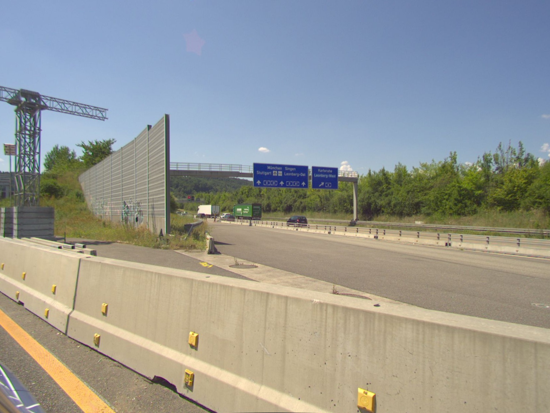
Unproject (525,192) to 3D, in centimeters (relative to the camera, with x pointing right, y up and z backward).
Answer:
(2893, 158, -3950)

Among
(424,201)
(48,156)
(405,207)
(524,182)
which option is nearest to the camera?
(524,182)

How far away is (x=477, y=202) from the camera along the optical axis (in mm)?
43807

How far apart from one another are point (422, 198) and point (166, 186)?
42.2 metres

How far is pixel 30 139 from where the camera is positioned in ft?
54.8

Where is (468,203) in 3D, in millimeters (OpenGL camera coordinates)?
(24084, 361, -42525)

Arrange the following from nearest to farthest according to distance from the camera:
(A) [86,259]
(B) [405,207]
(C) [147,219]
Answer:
(A) [86,259] < (C) [147,219] < (B) [405,207]

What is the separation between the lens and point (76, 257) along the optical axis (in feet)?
26.4

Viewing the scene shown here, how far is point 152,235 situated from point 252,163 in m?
35.9

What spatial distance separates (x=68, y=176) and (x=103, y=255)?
42.4 meters

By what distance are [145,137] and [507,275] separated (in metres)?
18.4

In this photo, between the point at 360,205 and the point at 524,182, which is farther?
the point at 360,205

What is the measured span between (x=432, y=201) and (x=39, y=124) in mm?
46619

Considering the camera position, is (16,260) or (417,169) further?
(417,169)

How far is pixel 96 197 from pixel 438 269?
33994mm

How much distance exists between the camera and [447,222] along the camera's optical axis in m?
44.0

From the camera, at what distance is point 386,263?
35.1 ft

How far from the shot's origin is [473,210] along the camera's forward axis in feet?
139

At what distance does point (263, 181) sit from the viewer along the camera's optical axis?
1998 inches

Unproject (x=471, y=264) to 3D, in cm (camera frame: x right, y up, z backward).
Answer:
(642, -185, -1116)

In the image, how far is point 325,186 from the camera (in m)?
55.1

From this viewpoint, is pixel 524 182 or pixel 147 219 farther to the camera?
pixel 524 182

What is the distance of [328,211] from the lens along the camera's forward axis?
71154 millimetres
